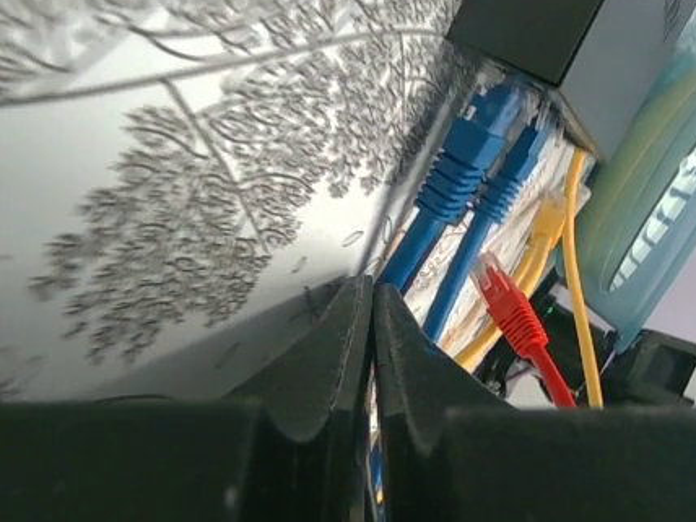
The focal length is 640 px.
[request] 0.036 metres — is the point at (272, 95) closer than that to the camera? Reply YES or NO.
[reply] NO
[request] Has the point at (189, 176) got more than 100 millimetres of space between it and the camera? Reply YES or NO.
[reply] NO
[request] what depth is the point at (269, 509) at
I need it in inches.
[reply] Maybe 1.5 inches.
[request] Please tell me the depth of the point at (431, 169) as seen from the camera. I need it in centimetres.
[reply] Roughly 14.8 centimetres from the viewpoint.
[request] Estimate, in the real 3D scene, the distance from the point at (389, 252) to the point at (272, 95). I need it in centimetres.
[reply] 8.2 centimetres
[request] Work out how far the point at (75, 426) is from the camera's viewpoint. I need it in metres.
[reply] It's 0.034 metres away.
